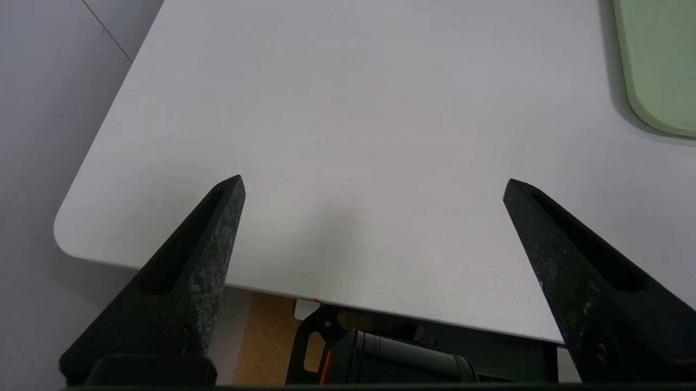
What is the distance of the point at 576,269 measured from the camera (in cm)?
8.4

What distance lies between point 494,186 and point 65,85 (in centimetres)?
35.0

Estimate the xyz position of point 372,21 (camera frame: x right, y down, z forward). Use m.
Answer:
(0.023, -0.161, 0.319)

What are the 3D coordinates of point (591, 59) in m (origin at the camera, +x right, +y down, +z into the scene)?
(0.214, -0.121, 0.304)

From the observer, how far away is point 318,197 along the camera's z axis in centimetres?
25.5

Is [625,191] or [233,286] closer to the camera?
[233,286]

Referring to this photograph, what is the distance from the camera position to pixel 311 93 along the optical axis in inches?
11.40

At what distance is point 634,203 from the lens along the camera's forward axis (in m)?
0.25

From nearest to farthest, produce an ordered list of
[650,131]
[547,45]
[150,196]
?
1. [150,196]
2. [650,131]
3. [547,45]

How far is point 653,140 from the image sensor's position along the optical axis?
0.898ft

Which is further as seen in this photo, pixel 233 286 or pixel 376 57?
pixel 376 57

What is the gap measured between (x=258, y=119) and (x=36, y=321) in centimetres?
24.9

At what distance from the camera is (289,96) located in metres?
0.29

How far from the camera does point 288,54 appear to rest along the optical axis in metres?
0.30

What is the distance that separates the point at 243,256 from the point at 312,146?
9.6cm

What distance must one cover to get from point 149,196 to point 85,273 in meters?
0.14

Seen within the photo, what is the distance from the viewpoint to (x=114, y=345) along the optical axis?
0.207 feet

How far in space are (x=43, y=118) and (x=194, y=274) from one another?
288 mm

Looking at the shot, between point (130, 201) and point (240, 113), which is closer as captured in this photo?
point (130, 201)

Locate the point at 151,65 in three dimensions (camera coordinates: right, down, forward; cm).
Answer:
(-16.8, -11.4, 29.9)

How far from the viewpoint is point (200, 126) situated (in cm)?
27.7

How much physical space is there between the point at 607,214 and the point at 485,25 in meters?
0.19

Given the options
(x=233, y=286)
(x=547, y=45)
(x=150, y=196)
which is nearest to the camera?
(x=233, y=286)
